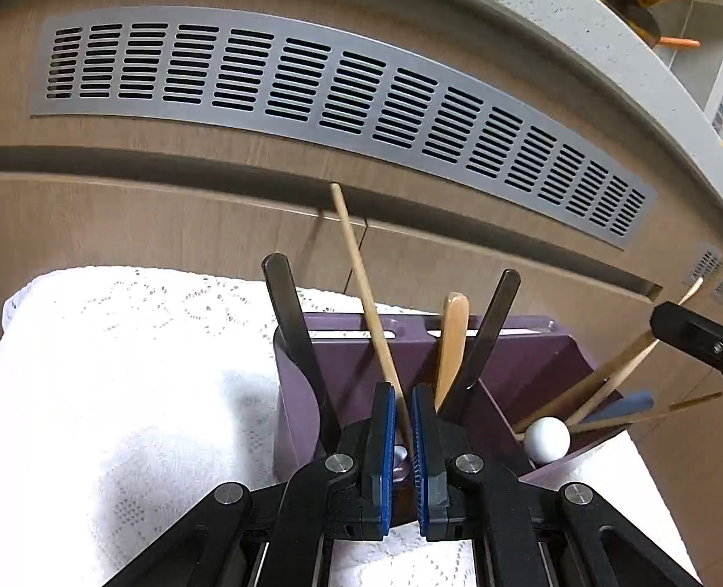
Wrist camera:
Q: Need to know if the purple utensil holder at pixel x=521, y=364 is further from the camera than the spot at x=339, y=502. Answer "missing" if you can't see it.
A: yes
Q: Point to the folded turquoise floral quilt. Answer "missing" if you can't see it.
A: missing
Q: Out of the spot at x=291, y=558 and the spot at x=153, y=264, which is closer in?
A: the spot at x=291, y=558
